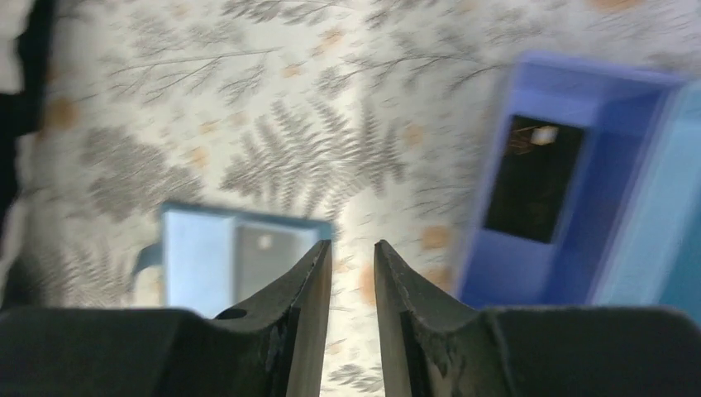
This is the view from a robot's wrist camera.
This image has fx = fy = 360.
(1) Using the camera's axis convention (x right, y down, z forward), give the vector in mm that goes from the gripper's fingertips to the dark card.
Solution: (128, -36, 104)
